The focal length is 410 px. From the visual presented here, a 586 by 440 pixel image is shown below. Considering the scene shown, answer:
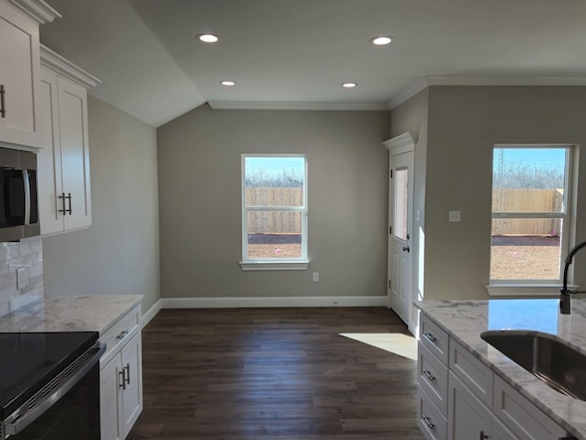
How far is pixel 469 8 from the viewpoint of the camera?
8.12ft

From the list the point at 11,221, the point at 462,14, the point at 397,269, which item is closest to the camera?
the point at 11,221

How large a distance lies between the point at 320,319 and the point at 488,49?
3280mm

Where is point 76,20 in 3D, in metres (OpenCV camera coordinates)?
(-1.24, -1.14, 2.38)

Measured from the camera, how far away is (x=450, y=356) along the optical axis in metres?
2.02

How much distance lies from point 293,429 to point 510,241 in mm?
2968

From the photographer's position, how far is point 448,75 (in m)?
3.90

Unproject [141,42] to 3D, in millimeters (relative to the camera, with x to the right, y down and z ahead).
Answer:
(-1060, -1244, 2908)

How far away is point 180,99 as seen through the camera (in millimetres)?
4559

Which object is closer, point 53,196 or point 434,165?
point 53,196

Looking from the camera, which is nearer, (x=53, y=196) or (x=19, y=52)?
(x=19, y=52)

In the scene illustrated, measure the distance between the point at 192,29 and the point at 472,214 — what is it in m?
3.04

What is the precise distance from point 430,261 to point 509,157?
1.33 m

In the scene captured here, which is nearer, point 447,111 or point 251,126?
point 447,111

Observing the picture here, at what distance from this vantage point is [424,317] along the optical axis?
236 cm

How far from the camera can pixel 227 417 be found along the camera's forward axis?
2.79 metres

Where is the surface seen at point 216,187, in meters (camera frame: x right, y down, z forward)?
(-1.00, -0.42, 5.37)

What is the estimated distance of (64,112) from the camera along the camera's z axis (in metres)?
2.25

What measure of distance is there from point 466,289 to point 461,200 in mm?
891

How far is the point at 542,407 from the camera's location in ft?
4.23

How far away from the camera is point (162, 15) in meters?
2.57

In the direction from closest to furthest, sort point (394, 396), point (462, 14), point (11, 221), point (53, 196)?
point (11, 221)
point (53, 196)
point (462, 14)
point (394, 396)

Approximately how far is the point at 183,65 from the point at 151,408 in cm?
277
